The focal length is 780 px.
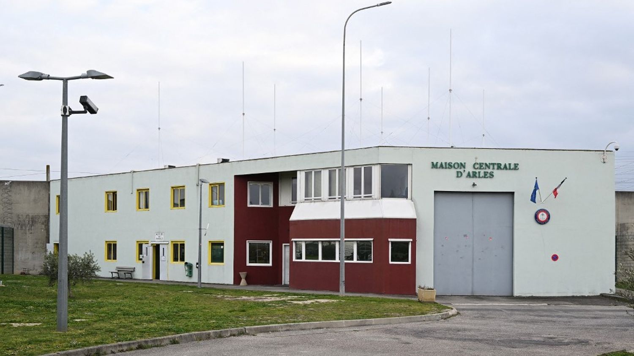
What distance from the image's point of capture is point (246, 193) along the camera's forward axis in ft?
135

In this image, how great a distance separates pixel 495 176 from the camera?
33.8m

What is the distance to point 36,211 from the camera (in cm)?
5297

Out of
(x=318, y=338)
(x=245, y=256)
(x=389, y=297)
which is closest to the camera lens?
(x=318, y=338)

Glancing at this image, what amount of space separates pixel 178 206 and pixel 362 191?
13.7 metres

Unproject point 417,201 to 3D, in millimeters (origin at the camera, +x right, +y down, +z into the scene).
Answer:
(4328, 998, 33656)

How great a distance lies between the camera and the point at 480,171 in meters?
33.8

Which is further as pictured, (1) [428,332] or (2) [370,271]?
(2) [370,271]

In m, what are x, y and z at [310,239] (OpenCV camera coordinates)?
(-0.28, 2.82, 36.09)

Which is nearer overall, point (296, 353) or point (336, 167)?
point (296, 353)

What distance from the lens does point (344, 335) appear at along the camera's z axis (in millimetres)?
17922

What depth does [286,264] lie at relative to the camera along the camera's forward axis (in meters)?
40.8

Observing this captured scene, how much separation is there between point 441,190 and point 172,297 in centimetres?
1264

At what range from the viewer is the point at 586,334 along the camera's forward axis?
18594 millimetres

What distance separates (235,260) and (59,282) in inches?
947

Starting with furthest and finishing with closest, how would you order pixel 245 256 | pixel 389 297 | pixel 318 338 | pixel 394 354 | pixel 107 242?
pixel 107 242
pixel 245 256
pixel 389 297
pixel 318 338
pixel 394 354

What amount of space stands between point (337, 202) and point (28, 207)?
87.2 feet

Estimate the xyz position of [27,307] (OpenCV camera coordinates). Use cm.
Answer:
(-810, 363, 2195)

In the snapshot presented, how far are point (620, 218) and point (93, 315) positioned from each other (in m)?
33.4

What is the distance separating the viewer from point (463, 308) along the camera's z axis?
88.6ft

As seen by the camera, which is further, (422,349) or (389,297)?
(389,297)

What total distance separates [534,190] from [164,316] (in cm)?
1906

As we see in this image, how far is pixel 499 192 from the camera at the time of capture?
1335 inches
